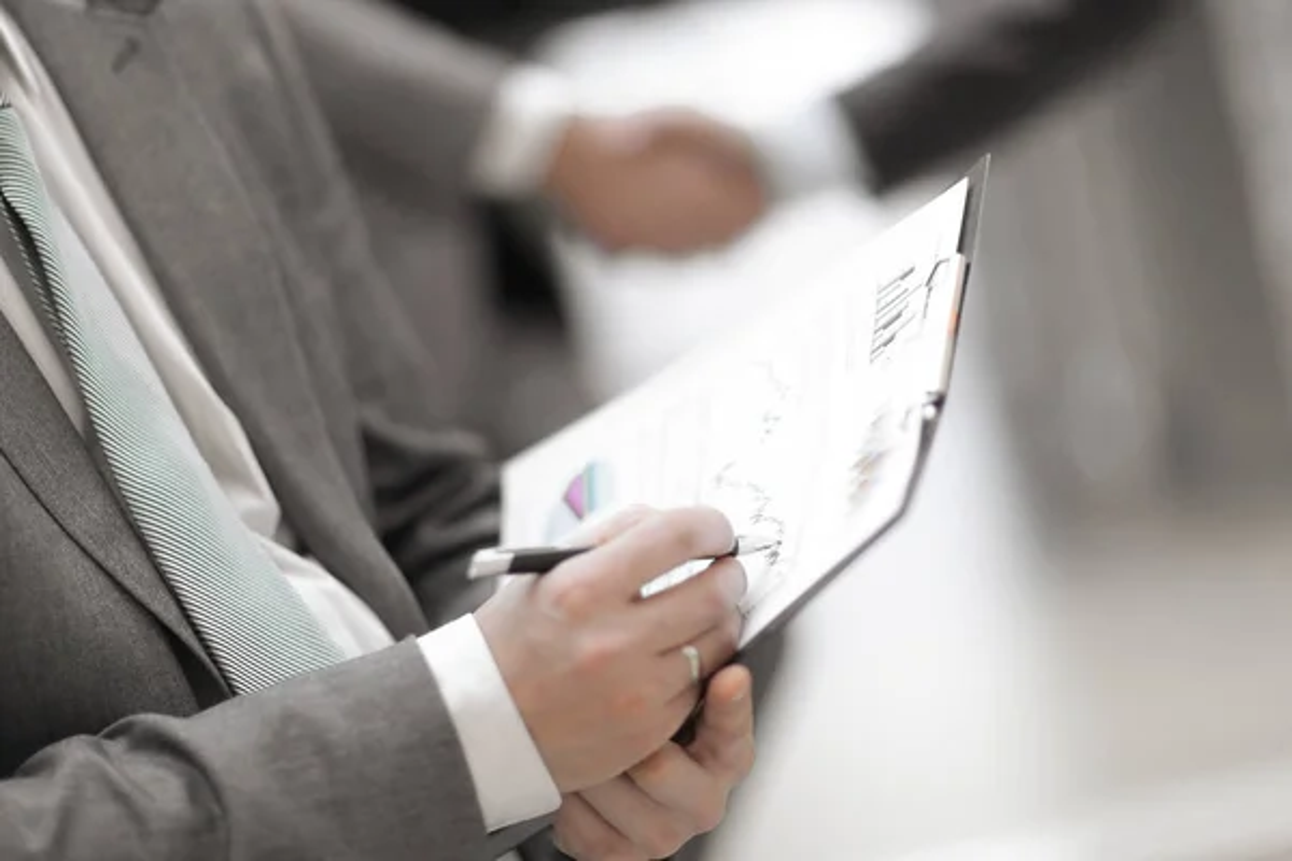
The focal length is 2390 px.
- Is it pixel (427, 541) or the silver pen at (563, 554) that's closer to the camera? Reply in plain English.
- Of pixel (427, 541) and the silver pen at (563, 554), the lower depth value goes to the silver pen at (563, 554).
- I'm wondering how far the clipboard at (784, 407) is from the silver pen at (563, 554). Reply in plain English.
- Between the silver pen at (563, 554) and the clipboard at (784, 407), the distance is 0.146 metres.
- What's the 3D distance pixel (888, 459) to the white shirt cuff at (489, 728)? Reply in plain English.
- Taking depth into account, pixel (888, 459) and the white shirt cuff at (489, 728) are 0.193 metres apart.
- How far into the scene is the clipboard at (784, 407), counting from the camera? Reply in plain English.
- The photo places the clipboard at (784, 407) at a depth of 1.054 metres.
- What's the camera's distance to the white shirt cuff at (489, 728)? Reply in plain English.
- Along the camera's viewing axis, the white shirt cuff at (489, 728) is 0.965 metres out.
